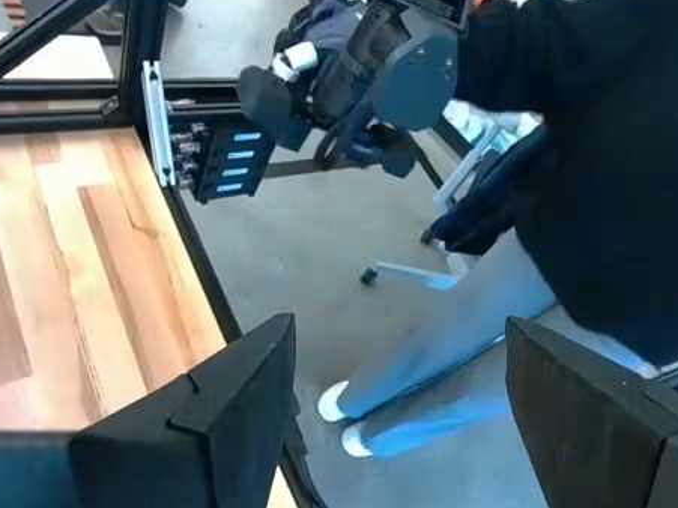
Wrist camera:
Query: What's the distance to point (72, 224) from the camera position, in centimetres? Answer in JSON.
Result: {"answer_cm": 56.3}
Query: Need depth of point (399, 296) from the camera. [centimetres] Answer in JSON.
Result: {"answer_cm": 174.6}
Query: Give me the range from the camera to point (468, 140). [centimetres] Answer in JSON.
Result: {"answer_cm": 230.6}
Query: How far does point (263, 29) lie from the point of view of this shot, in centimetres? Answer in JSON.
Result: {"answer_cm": 242.7}
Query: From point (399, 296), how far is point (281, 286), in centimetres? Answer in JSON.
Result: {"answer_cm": 43.4}
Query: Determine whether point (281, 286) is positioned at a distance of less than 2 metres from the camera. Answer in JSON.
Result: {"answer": true}
